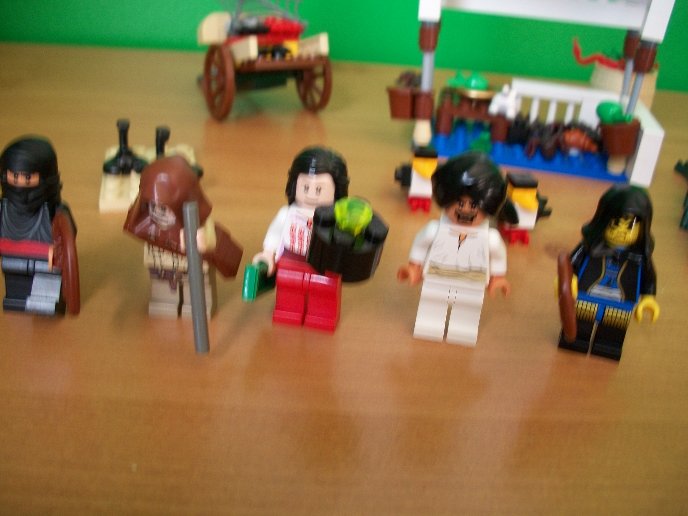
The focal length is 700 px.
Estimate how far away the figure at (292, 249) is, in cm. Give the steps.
Opposite edges: (307, 147), (294, 324)
True size ≈ 4.3 cm
Size in the image = √((307 − 294)² + (324 − 147)²) = 177 px
Depth = focal length × true size ÷ size in the image = 700 × 4.3 ÷ 177 = 17.0 cm
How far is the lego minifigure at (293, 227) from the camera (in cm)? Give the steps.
Opposite edges: (306, 148), (294, 325)
True size ≈ 4.3 cm
Size in the image = √((306 − 294)² + (325 − 148)²) = 177 px
Depth = focal length × true size ÷ size in the image = 700 × 4.3 ÷ 177 = 17.0 cm
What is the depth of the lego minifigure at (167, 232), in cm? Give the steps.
Opposite edges: (160, 157), (208, 318)
True size ≈ 4.0 cm
Size in the image = √((208 − 160)² + (318 − 157)²) = 168 px
Depth = focal length × true size ÷ size in the image = 700 × 4.0 ÷ 168 = 16.7 cm
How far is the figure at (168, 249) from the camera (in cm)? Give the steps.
Opposite edges: (161, 156), (209, 319)
True size ≈ 4.0 cm
Size in the image = √((209 − 161)² + (319 − 156)²) = 170 px
Depth = focal length × true size ÷ size in the image = 700 × 4.0 ÷ 170 = 16.5 cm
